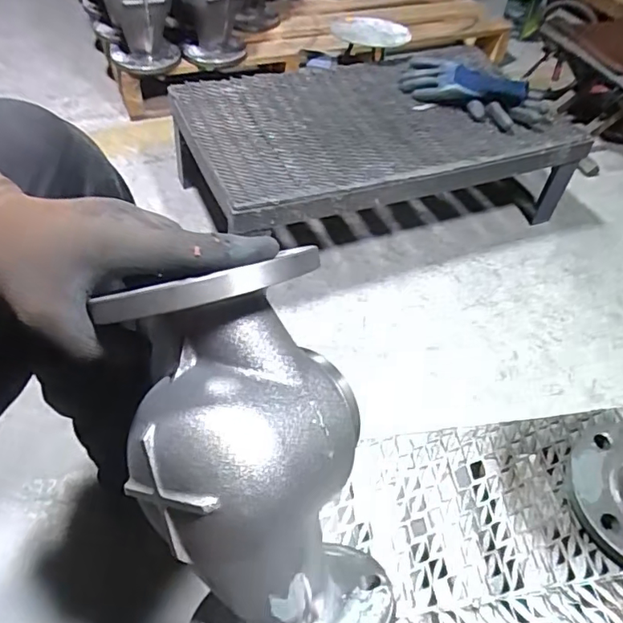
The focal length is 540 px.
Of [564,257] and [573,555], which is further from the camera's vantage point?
[564,257]

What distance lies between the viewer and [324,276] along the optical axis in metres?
1.02

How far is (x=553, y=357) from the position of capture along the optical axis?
919 mm

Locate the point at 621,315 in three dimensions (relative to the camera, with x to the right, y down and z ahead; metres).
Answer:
(0.570, 0.007, 0.989)

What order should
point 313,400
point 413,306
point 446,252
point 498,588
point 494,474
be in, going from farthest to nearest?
point 446,252 → point 413,306 → point 494,474 → point 498,588 → point 313,400

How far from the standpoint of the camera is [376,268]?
102.1 centimetres

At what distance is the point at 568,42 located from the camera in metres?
1.29

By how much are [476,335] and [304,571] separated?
657 mm

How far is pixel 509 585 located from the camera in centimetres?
49.2

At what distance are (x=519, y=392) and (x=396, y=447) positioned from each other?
1.283 feet

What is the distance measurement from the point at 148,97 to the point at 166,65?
0.09 meters

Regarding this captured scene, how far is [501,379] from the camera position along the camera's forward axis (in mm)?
876

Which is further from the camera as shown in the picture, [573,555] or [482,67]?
[482,67]

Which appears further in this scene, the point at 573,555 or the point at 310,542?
the point at 573,555

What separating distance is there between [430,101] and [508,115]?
0.489 feet

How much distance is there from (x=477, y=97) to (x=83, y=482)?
941 millimetres

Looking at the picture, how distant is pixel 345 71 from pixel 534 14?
3.297 ft

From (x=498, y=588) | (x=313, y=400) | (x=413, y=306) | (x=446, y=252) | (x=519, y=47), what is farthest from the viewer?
(x=519, y=47)

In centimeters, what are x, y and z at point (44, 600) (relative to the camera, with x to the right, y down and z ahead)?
(-32.1, 34.8, 64.6)

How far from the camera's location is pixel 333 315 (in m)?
0.94

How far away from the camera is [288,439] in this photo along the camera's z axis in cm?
32.3

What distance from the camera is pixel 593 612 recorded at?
0.49 metres

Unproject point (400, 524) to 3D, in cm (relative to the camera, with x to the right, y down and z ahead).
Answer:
(8.6, 20.6, 51.9)
